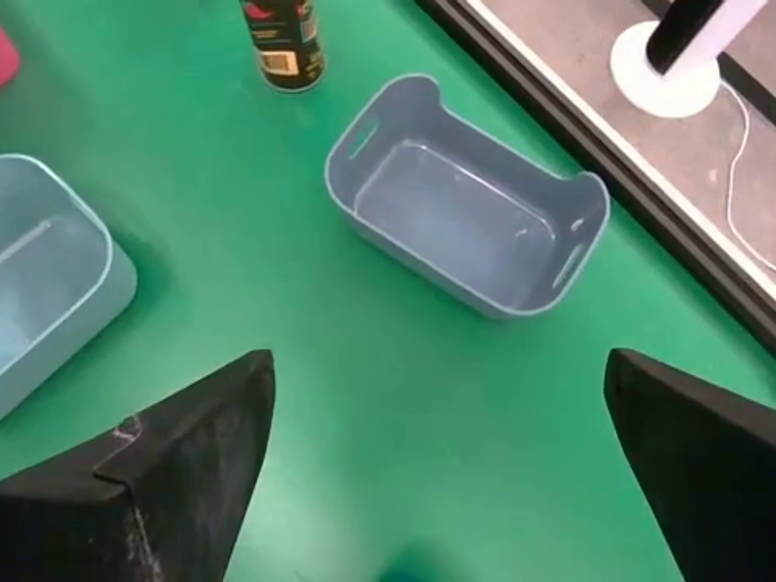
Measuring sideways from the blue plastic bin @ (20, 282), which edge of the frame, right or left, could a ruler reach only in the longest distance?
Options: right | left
right
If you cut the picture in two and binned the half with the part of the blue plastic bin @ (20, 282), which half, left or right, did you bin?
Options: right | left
left
